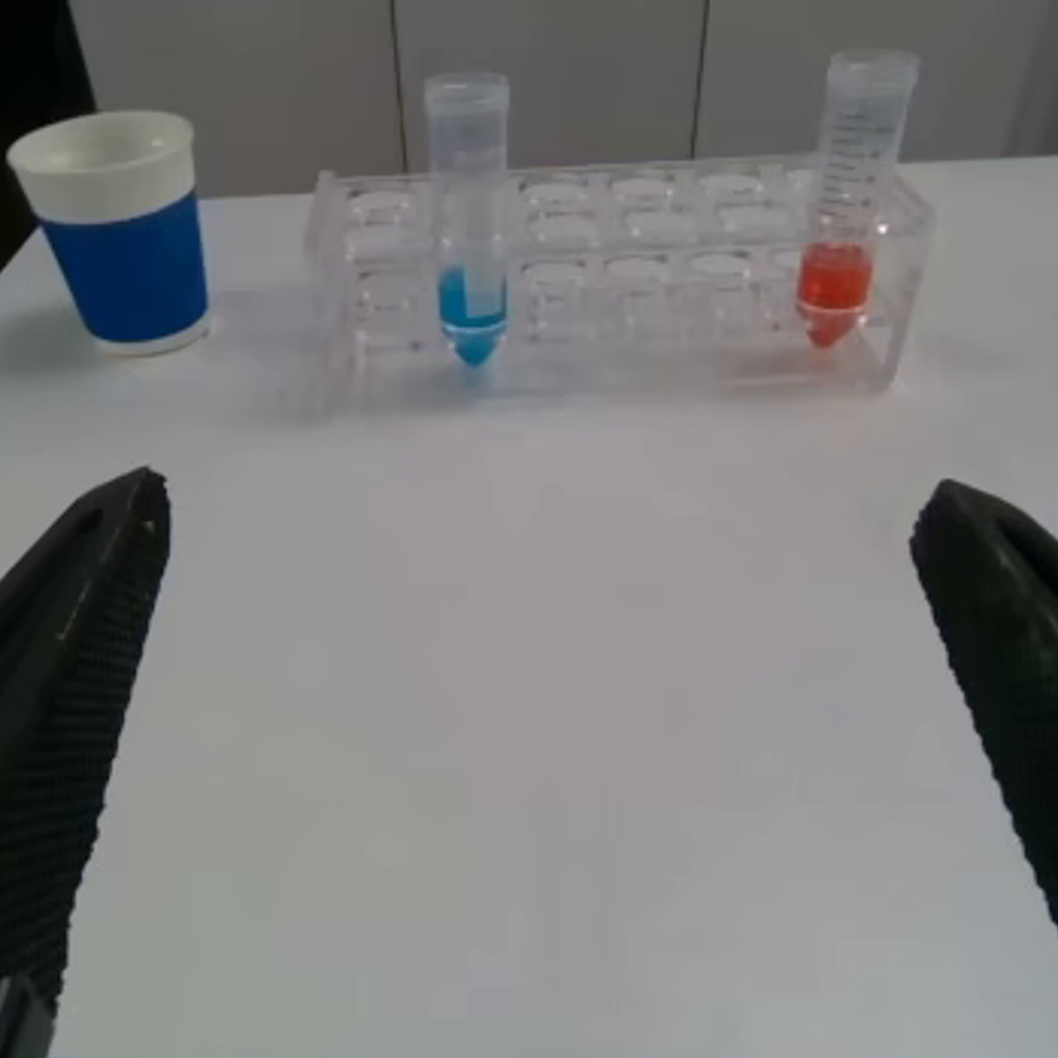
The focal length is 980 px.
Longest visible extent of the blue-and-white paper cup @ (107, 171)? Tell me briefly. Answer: 0.108m or so.
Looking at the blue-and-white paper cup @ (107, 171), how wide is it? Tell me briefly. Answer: Somewhere near 0.063m.
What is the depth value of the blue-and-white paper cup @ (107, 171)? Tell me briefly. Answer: 0.395m.
